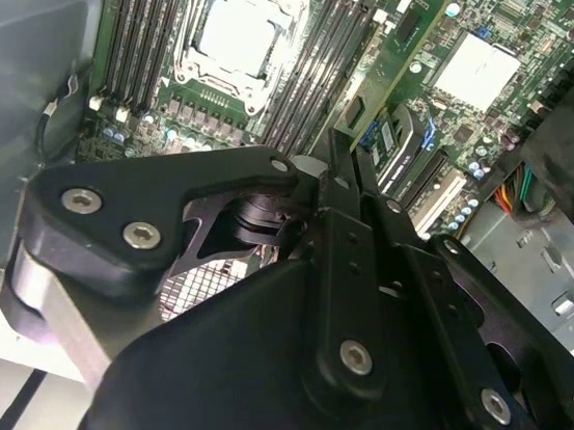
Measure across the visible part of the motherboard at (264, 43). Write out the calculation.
Real size ~ 32.0 cm
Opposite edges: (104, 8), (547, 106)
Size in the image = sqrt((547 - 104)**2 + (106 - 8)**2) = 454 px
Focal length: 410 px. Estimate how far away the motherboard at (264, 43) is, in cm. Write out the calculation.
Distance = focal length * real size / size in the image = 410 * 32.0 / 454 = 28.9 cm
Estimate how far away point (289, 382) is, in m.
0.062
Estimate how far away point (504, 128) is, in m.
0.314
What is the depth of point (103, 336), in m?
0.063
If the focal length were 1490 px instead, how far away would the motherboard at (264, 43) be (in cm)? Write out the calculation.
Distance = focal length * real size / size in the image = 1490 * 32.0 / 454 = 105.0 cm
